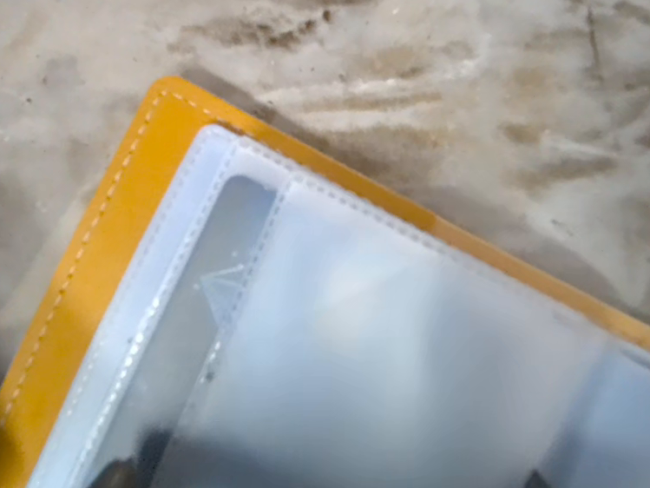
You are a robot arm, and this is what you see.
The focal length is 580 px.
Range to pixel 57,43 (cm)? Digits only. 11.4
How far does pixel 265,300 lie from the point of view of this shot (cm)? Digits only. 10.3
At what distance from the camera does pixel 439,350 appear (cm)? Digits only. 10.1
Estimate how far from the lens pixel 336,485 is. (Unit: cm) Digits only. 10.1
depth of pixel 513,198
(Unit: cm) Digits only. 10.9
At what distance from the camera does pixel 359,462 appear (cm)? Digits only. 10.1
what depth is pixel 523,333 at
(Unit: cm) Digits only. 10.0
